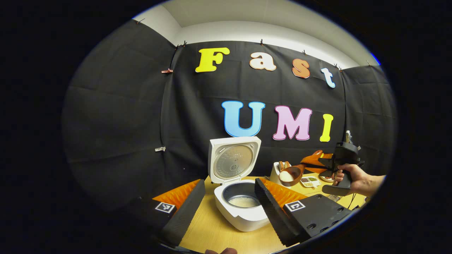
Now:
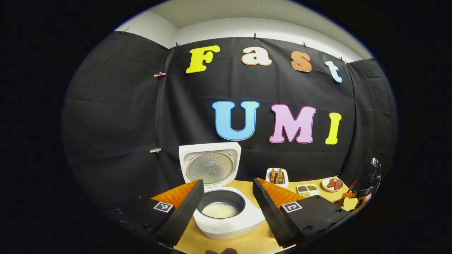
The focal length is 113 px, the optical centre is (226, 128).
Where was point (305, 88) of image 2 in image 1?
[304, 92]
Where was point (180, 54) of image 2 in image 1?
[187, 53]
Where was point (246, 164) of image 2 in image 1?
hidden
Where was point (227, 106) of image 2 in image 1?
[236, 106]
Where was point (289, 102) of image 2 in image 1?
[289, 104]
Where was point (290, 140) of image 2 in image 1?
[290, 137]
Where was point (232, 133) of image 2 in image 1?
[240, 131]
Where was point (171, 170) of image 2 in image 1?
[175, 169]
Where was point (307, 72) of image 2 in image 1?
[305, 78]
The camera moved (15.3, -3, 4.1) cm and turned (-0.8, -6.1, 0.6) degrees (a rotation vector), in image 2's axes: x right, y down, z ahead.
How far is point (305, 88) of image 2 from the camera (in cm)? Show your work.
Same point in image 1: (304, 92)
Lens distortion: too large to triangulate
Estimated depth ≈ 63.5 cm
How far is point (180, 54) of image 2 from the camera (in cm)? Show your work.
Same point in image 1: (187, 53)
Lens distortion: too large to triangulate
Estimated depth ≈ 79.2 cm
